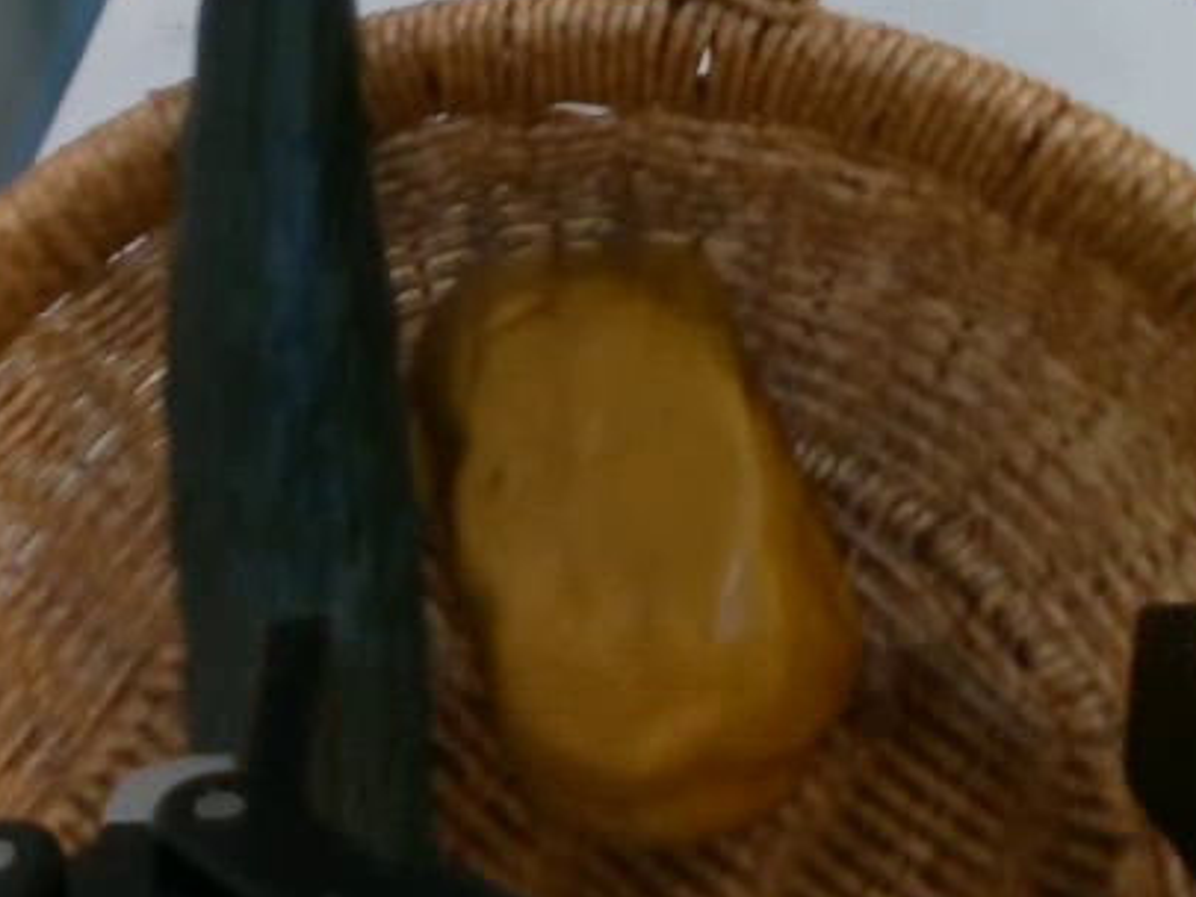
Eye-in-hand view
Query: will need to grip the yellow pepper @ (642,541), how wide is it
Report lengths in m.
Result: I'd say 0.053 metres.
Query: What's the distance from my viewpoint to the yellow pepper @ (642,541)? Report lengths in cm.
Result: Estimated at 25.3 centimetres.
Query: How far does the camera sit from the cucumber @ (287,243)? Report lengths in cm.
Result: The cucumber @ (287,243) sits about 24.2 centimetres away.
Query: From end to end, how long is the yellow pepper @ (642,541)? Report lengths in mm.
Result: It measures roughly 92 millimetres.
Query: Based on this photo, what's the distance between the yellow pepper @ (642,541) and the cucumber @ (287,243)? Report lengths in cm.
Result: Looks like 6.6 centimetres.
